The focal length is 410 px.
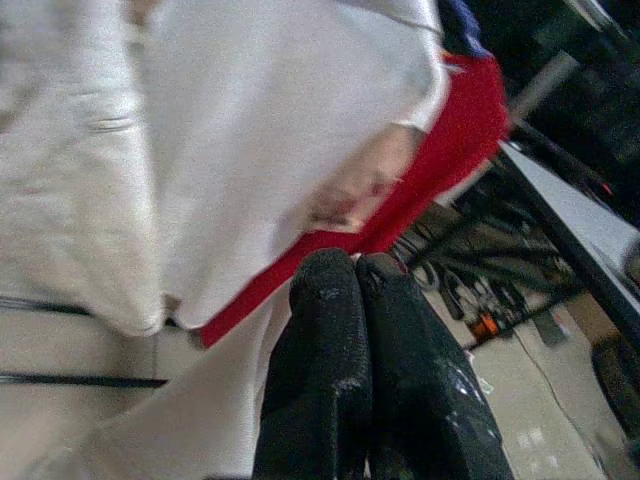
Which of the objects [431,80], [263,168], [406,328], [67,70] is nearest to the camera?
[406,328]

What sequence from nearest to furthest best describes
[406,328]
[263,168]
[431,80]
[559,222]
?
1. [406,328]
2. [431,80]
3. [263,168]
4. [559,222]

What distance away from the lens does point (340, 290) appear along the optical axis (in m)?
0.073

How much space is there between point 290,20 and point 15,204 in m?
0.295

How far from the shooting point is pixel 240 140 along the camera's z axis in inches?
18.08

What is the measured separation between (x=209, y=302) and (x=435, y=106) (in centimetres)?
41.1

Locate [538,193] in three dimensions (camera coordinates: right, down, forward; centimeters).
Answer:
(33.6, -7.6, 64.9)

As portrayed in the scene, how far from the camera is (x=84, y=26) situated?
257mm

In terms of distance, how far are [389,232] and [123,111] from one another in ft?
1.060

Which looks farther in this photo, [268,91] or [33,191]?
[268,91]

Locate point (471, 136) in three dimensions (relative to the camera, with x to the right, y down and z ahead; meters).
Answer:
(0.154, -0.111, 0.435)

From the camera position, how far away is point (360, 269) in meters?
0.084

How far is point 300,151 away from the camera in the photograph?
0.433 meters

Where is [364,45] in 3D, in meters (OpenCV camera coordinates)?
(0.035, -0.178, 0.372)

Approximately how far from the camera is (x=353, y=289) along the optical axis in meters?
0.074

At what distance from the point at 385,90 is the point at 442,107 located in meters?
0.088

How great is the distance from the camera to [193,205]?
20.47 inches

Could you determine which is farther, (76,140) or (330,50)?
(330,50)

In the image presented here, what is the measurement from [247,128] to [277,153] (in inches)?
1.74

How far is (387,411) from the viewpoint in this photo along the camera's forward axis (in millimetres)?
61

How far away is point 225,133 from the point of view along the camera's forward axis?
0.461 metres

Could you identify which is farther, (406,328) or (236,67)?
(236,67)

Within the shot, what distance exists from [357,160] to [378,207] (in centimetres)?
10.5
